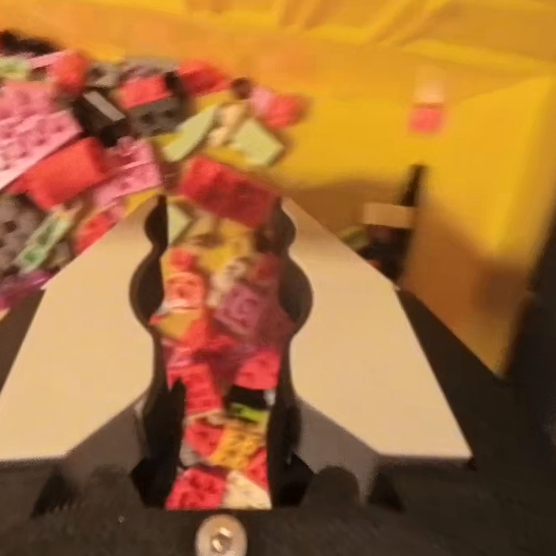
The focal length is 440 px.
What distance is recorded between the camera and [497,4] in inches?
3.45

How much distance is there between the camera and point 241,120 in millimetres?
156

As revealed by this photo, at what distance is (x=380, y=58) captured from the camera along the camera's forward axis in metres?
0.12

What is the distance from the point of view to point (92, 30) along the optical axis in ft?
0.41

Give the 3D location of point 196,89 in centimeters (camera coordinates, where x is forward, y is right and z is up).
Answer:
(14.9, -3.1, 6.8)

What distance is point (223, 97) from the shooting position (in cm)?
15.4

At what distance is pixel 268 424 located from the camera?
0.18m

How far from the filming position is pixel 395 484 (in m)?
0.07

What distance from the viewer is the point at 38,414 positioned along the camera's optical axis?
6.6 centimetres

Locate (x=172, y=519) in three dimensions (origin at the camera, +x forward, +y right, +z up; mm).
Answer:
(53, -13, -29)

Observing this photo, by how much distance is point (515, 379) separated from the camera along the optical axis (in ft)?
0.65
